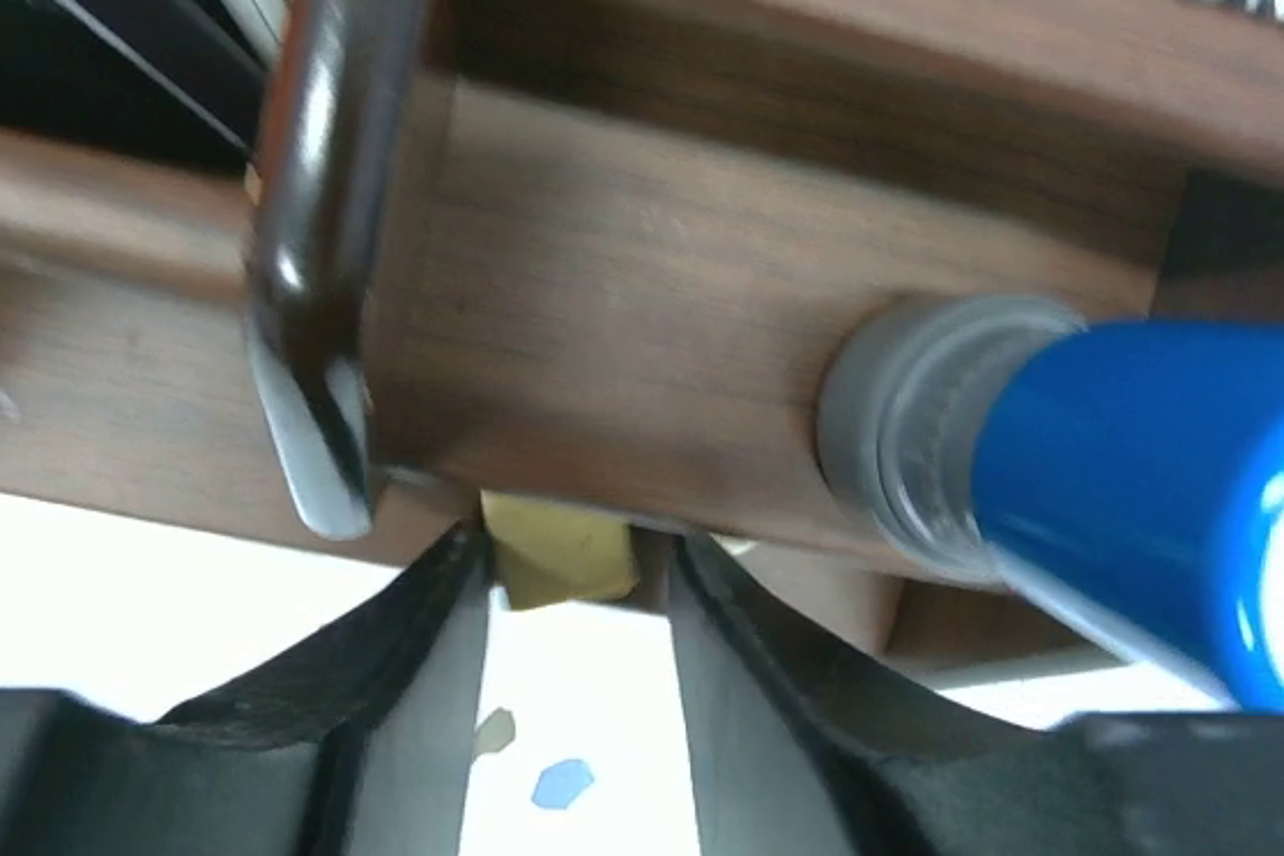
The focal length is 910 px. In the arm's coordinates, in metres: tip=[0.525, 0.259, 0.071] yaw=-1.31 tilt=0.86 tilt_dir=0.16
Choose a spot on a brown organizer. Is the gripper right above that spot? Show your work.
Brown organizer: pixel (774, 100)
Where the gripper would land: (575, 543)
Error right in the picture: about 0.019 m
Error up in the picture: about 0.058 m
Picture right, in the arm's axes = (cos(yaw), sin(yaw)) = (cos(-1.31), sin(-1.31)) = (0.258, -0.966)
Picture up, in the arm's axes = (-sin(yaw), cos(yaw)) = (0.966, 0.258)
Move = error right * picture right + error up * picture up = 0.019 * (0.258, -0.966) + 0.058 * (0.966, 0.258) = (0.061, -0.003) m
Goal = tip + move = (0.525, 0.259) + (0.061, -0.003) = (0.586, 0.256) m
Length of the move = sqrt(0.061^2 + (-0.003)^2) = 0.061 m
Lined up (within 0.02 m)? 0.061 >= 0.02, so no
